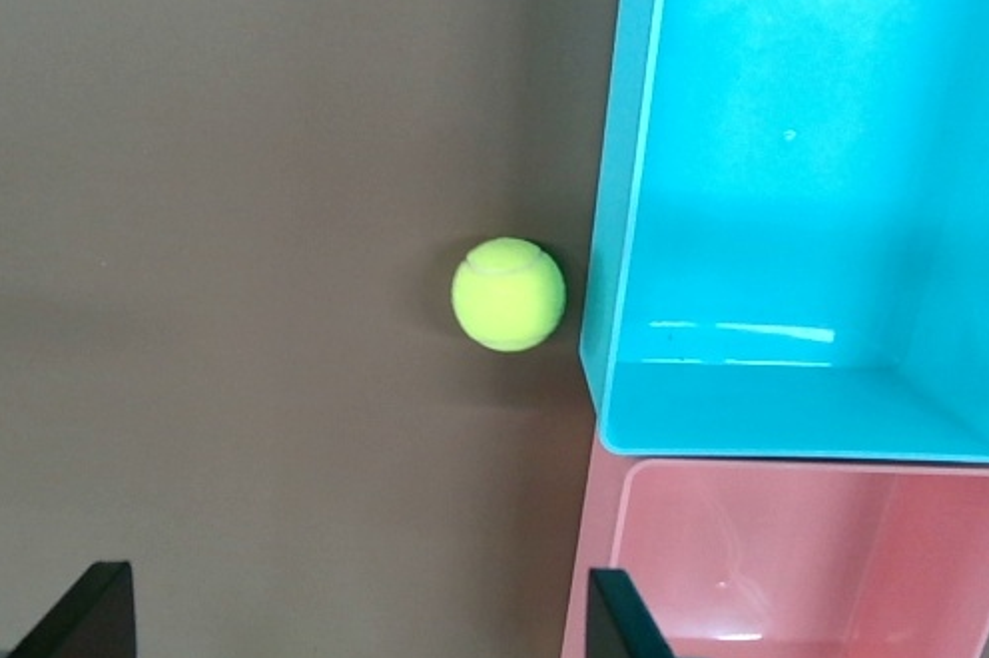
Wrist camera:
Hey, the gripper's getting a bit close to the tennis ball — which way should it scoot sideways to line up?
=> right
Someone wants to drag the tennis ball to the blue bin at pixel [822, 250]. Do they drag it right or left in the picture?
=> right
